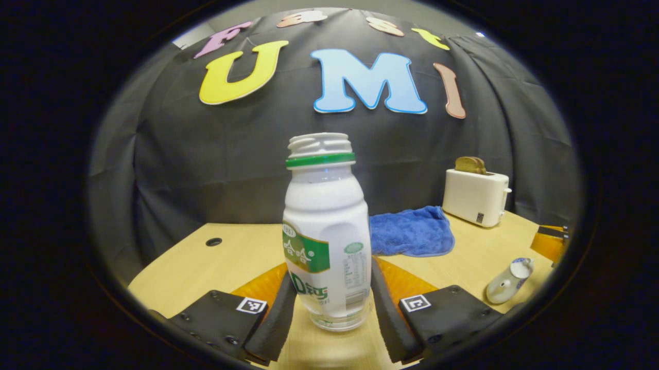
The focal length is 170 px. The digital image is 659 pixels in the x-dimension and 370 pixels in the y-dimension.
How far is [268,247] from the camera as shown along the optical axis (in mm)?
377

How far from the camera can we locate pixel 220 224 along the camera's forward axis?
50.3 cm

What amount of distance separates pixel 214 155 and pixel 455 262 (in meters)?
0.733

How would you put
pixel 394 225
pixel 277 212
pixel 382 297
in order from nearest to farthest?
pixel 382 297 < pixel 394 225 < pixel 277 212

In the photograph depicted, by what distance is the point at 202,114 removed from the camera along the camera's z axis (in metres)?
0.394

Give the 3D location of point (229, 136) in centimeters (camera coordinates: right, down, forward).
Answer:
(-31.7, -18.5, 42.6)

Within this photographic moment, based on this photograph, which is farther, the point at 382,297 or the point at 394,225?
the point at 394,225

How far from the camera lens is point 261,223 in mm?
507

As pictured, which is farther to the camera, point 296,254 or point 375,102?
point 375,102

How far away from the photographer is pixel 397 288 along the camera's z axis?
8.2 cm

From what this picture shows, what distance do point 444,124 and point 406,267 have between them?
0.536m

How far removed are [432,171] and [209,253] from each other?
738 mm

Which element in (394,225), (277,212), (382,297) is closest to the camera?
(382,297)

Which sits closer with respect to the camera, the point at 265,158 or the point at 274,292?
the point at 274,292

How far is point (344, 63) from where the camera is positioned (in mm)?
384

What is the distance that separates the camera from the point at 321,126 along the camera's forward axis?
0.434m

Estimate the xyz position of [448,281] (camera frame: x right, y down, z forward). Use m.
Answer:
(0.207, 0.187, 0.185)

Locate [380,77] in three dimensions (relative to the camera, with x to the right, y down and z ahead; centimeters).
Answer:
(16.1, -40.7, 40.0)

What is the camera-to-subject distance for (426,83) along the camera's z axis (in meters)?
0.409

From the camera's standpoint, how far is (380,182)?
1.565 feet

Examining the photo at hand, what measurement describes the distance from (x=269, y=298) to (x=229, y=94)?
0.596 metres

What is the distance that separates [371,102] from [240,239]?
605 millimetres

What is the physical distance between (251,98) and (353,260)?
0.549m
